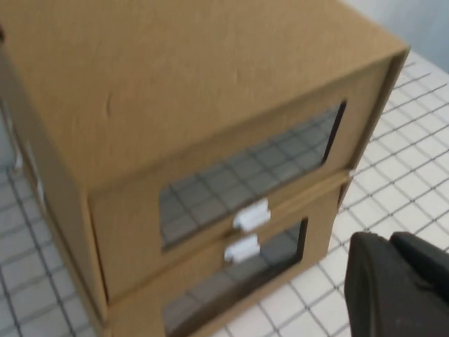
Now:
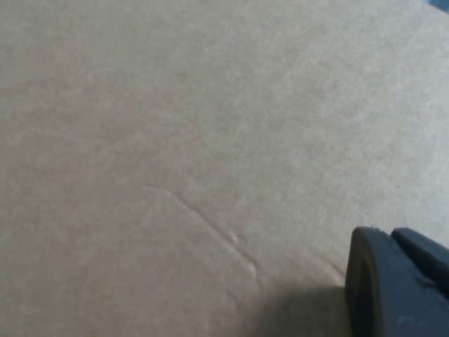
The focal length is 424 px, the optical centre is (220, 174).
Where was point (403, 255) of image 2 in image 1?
on the gripper
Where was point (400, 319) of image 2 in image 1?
on the gripper
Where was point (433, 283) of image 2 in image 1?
on the gripper
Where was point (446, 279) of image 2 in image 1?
on the gripper
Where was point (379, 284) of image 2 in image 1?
on the gripper
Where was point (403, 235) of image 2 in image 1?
on the gripper
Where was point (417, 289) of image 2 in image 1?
on the gripper
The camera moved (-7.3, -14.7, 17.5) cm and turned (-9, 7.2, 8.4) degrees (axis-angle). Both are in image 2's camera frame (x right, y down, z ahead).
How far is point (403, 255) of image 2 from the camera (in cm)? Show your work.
In image 1: it moves with the camera, so can't triangulate
Depth by eye: about 9.8 cm
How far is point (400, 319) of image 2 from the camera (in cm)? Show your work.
In image 1: it moves with the camera, so can't triangulate
Depth by eye: about 7.3 cm
